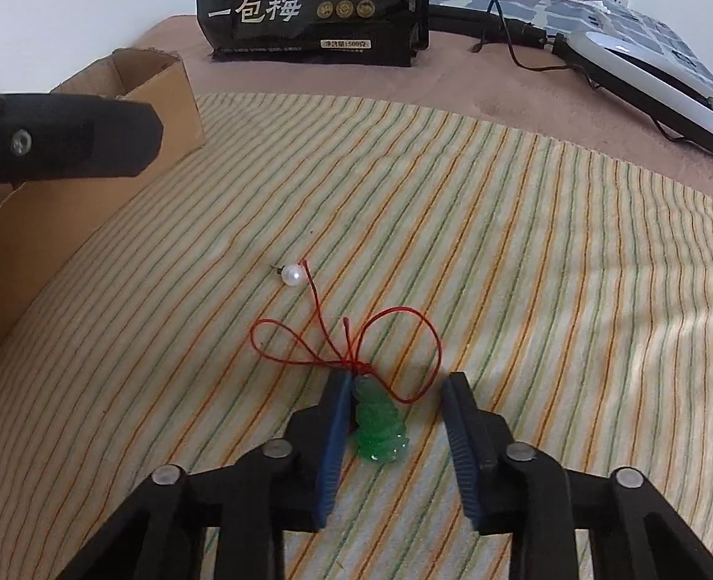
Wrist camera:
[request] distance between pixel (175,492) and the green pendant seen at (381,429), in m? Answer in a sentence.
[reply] The vector from pixel (175,492) to the green pendant seen at (381,429) has a length of 0.064 m.
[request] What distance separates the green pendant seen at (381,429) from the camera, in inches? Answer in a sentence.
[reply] The distance from the camera to the green pendant seen at (381,429) is 4.2 in.
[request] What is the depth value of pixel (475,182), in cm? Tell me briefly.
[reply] The z-distance from the camera to pixel (475,182) is 17.6 cm.
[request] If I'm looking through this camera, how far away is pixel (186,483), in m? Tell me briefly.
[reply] Pixel (186,483) has a depth from the camera of 0.067 m.
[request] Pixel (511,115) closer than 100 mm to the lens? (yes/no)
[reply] no
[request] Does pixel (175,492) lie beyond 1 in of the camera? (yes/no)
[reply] yes
